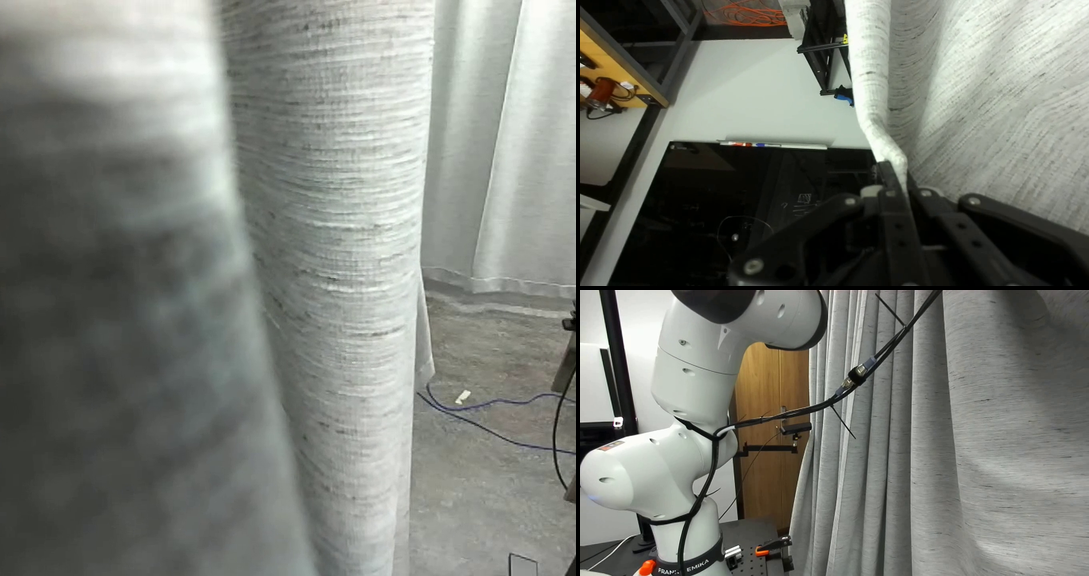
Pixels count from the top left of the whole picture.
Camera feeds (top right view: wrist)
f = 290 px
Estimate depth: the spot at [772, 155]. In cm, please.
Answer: 156.4 centimetres
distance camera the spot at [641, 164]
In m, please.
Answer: 1.716 metres
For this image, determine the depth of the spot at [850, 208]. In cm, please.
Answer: 11.7 centimetres
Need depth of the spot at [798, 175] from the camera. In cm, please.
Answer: 148.1 centimetres
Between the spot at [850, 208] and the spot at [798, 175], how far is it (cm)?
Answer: 138.5 centimetres
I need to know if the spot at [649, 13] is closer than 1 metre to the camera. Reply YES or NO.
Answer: NO
